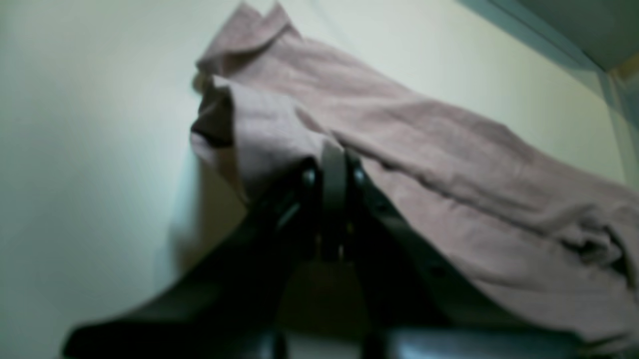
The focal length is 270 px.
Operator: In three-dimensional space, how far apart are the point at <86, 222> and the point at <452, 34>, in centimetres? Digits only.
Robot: 50.2
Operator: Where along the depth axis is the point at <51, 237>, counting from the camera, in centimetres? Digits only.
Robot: 17.1
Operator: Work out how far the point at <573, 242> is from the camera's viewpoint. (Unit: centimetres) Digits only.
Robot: 30.9
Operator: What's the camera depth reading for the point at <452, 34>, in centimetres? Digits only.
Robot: 41.9
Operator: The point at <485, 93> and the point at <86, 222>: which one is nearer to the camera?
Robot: point at <86, 222>
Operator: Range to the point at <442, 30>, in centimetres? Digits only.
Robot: 41.3
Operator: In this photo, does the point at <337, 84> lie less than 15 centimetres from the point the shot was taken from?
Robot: No
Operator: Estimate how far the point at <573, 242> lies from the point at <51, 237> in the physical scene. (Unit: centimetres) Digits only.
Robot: 48.4
